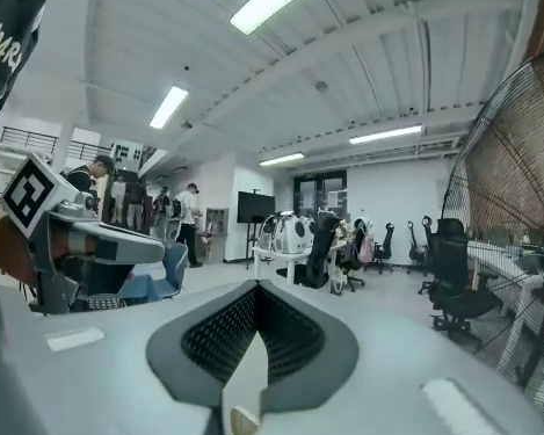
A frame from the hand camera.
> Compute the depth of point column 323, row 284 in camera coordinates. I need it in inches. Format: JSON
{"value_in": 79.3}
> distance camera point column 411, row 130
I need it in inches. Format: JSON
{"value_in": 80.0}
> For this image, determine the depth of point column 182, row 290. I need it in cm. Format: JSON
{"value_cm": 226.7}
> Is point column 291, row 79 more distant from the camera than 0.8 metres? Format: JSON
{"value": true}
